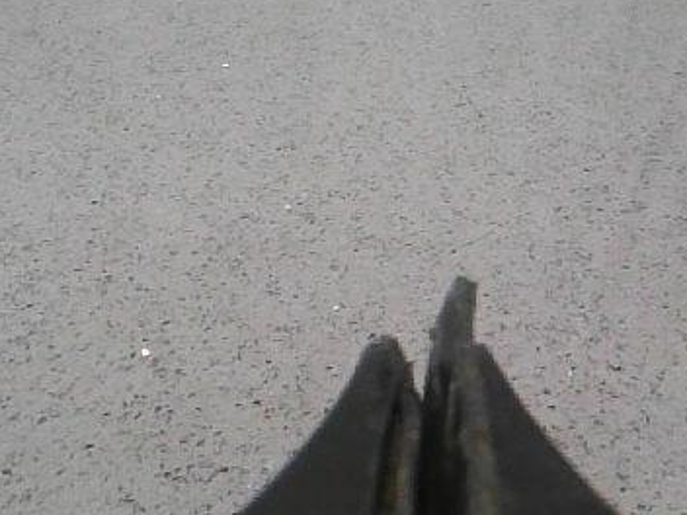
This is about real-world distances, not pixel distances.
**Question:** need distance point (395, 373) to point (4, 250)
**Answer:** 337 mm

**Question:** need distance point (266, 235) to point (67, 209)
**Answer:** 91 mm

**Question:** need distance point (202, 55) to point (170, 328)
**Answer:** 238 mm

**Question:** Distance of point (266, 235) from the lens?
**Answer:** 416 mm

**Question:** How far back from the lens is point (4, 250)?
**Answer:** 413 mm

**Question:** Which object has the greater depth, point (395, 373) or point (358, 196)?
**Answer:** Point (358, 196)

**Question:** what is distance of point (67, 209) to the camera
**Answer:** 437 mm

